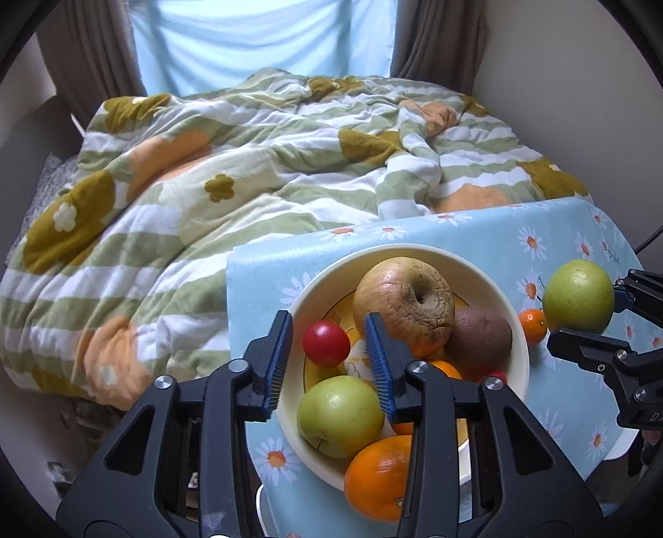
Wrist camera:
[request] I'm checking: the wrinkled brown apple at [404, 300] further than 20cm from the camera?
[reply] No.
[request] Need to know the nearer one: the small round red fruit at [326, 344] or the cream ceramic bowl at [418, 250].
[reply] The small round red fruit.
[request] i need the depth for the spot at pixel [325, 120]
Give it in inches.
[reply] 29.0in.
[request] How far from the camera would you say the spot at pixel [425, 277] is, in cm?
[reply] 15.8cm.
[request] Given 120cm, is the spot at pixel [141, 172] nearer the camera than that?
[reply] Yes.
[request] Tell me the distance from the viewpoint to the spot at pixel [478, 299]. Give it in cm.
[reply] 19.6cm.
